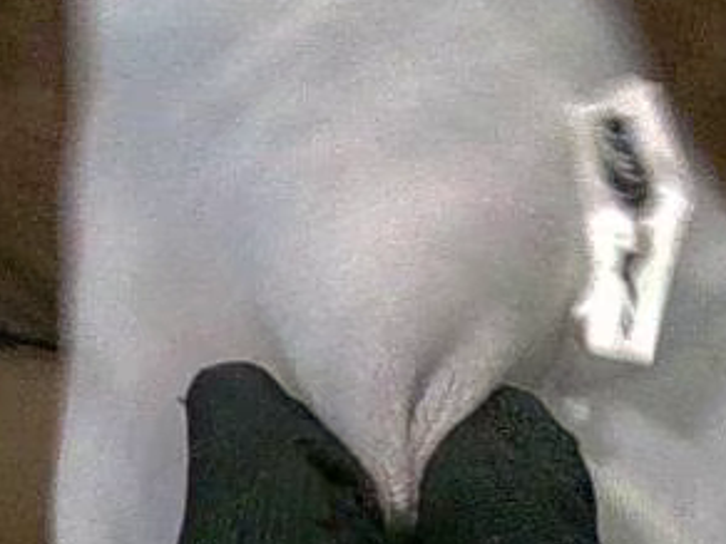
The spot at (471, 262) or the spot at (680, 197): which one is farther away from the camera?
The spot at (680, 197)

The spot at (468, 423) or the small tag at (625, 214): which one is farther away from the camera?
The small tag at (625, 214)

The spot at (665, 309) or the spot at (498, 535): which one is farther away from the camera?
The spot at (665, 309)

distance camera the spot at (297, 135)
12.4 centimeters

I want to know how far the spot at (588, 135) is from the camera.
13.2 centimeters

